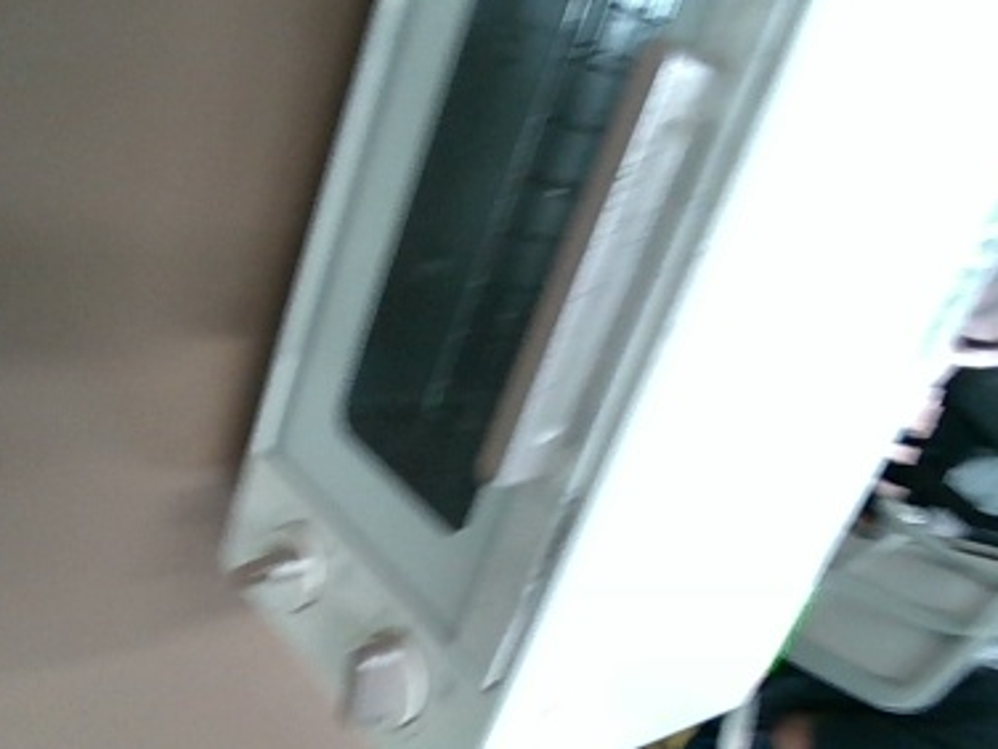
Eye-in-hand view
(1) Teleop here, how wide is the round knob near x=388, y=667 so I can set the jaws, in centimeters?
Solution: 2.9 centimeters wide.
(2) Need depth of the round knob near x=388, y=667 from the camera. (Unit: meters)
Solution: 0.383 meters, roughly.
